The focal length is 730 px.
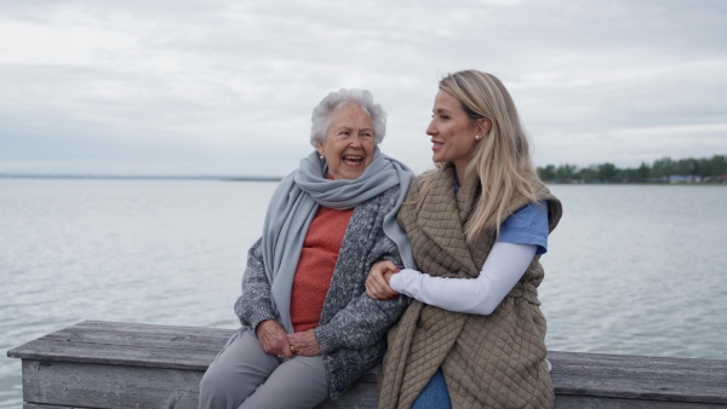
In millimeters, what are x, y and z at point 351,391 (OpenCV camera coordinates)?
(-46, 745, 2896)

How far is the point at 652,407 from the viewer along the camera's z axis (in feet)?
8.90

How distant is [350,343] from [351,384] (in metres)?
0.26

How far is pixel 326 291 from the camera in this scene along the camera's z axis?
288 centimetres

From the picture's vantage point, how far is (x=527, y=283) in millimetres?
2639

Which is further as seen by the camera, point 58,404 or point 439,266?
point 58,404

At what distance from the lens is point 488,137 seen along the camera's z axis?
261cm

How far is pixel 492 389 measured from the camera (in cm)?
242

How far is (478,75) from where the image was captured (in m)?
2.62

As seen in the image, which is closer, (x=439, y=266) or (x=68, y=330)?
(x=439, y=266)

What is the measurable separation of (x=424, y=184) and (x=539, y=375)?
2.75 feet

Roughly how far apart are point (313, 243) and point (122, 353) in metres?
0.98

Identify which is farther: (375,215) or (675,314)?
(675,314)

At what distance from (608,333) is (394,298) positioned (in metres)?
6.32

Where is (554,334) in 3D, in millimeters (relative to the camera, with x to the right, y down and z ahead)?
(2124, 1450, 8102)

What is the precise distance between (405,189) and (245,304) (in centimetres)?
79

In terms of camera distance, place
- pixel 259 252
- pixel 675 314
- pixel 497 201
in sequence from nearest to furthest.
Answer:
pixel 497 201 < pixel 259 252 < pixel 675 314

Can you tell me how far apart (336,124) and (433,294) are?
0.84 m

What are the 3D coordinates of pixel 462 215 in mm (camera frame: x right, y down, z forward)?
(356, 42, 2625)

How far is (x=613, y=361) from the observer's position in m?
3.05

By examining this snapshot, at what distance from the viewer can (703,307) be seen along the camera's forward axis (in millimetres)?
10109

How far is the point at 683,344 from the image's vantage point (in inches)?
316

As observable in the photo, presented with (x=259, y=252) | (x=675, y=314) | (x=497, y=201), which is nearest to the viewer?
(x=497, y=201)
